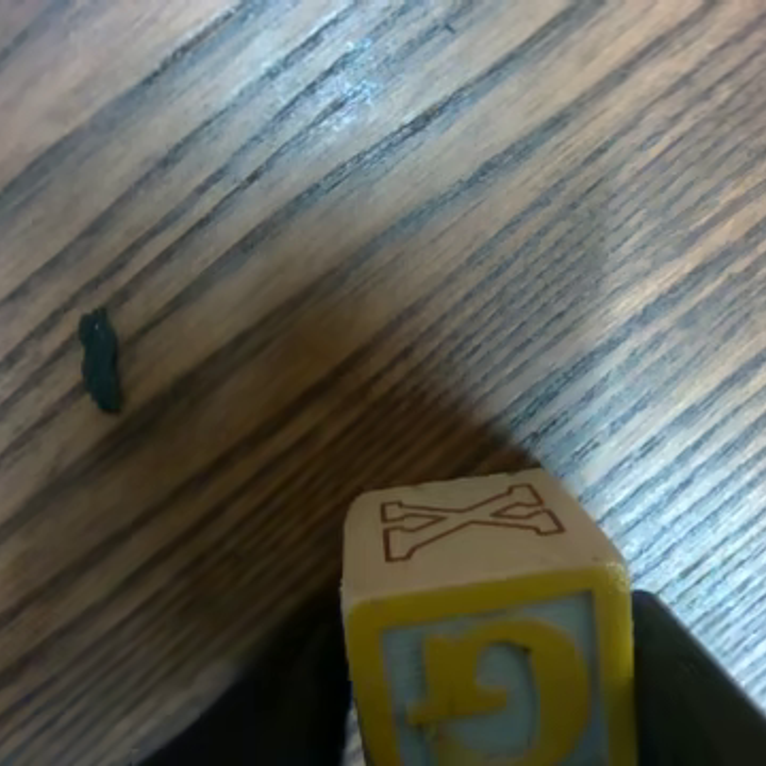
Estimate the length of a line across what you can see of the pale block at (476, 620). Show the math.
Physical size: about 3.0 cm
Edges: (344, 624), (633, 616)
Apparent size = sqrt((633 - 344)^2 + (624 - 616)^2) = 289 px
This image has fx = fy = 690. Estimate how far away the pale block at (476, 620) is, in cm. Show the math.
Depth = focal length * physical size / apparent size = 690 * 3.0 / 289 = 7.2 cm
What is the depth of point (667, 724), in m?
0.068
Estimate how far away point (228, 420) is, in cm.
9.1
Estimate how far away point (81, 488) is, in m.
0.090
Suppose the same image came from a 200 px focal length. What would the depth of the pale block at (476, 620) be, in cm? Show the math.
Depth = focal length * physical size / apparent size = 200 * 3.0 / 289 = 2.1 cm
